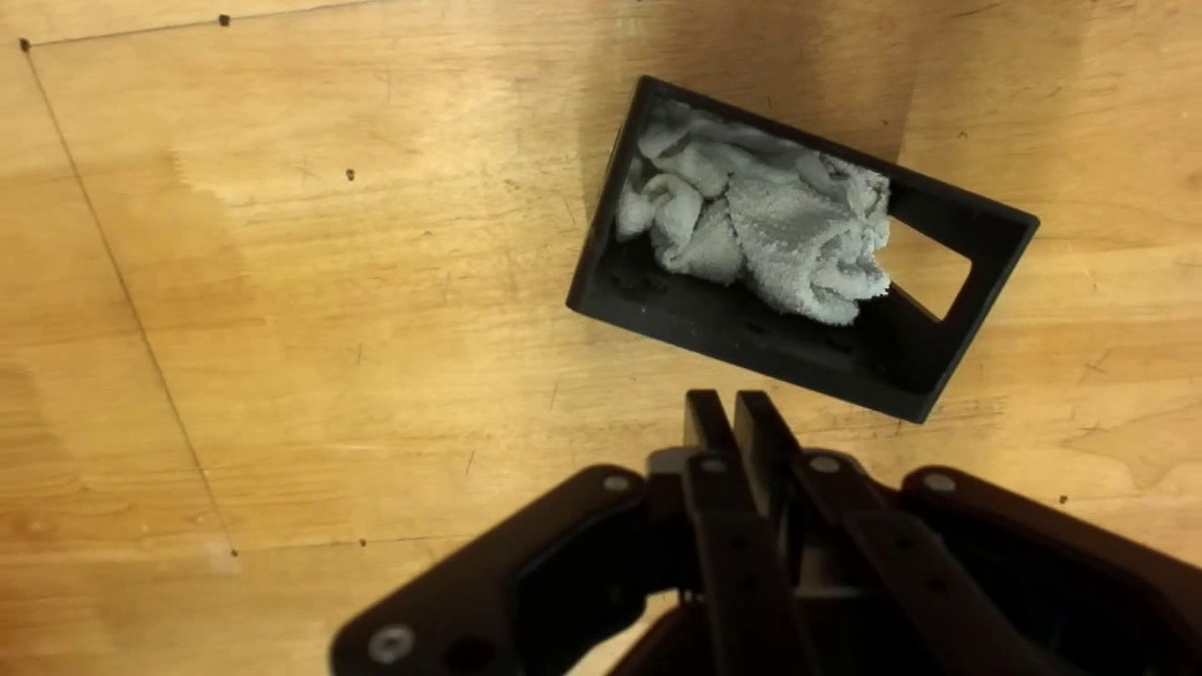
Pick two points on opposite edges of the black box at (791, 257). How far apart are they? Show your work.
Physical size ≈ 13.6 cm
Edges: (603, 190), (979, 325)
Apparent size = √((979 − 603)² + (325 − 190)²) = 400 px
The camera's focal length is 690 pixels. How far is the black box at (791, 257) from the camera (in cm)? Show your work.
Depth = focal length × physical size ÷ apparent size = 690 × 13.6 ÷ 400 = 23.5 cm
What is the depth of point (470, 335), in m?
0.38
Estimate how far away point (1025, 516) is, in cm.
11.0
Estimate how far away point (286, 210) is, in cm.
36.2
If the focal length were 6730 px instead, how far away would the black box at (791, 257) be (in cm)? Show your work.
Depth = focal length × physical size ÷ apparent size = 6730 × 13.6 ÷ 400 = 228.8 cm
